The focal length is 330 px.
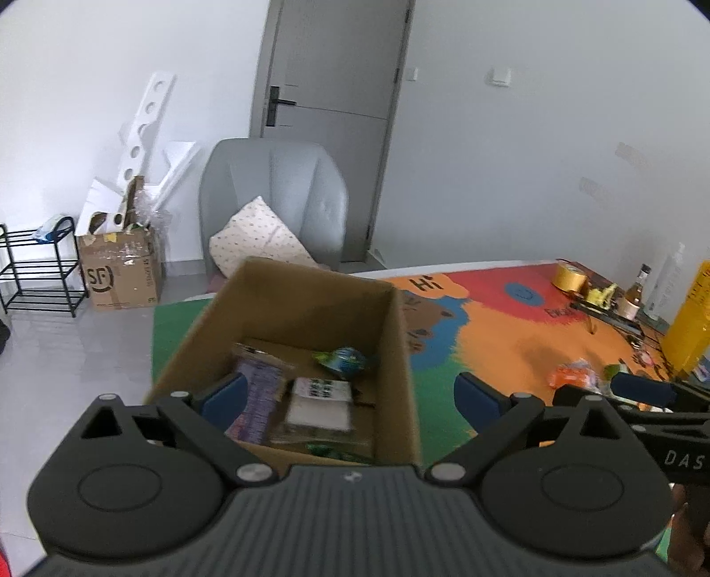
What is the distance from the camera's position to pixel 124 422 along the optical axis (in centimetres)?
6.7

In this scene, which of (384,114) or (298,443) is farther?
(384,114)

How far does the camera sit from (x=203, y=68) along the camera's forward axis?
1.25 metres

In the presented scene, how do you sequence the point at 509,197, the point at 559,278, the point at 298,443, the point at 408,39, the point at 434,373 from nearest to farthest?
the point at 298,443, the point at 434,373, the point at 559,278, the point at 509,197, the point at 408,39

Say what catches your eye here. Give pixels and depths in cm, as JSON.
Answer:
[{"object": "cardboard box", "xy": [310, 310], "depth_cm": 33.3}, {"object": "blue-green wrapped snack", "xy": [344, 360], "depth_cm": 31.2}, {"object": "purple packet", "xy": [260, 399], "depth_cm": 25.2}, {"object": "white packet", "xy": [317, 401], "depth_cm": 26.4}]

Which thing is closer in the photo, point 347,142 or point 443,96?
point 443,96

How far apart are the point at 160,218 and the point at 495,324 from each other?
5.087 ft

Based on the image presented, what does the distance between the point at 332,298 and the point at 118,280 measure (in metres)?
1.51

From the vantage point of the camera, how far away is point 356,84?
1.65m

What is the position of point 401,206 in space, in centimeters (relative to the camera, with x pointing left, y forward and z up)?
(-29.1, 190.8, 54.2)

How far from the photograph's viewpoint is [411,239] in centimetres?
185.7

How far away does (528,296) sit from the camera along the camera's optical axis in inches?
23.45

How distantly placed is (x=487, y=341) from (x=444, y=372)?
0.11m

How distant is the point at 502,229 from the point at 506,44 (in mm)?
865

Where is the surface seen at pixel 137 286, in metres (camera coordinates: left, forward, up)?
(1.071, 1.399, 0.052)

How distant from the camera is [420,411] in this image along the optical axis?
12.43 inches

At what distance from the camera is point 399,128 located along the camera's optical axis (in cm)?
181.5

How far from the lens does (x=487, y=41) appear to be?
3.586ft
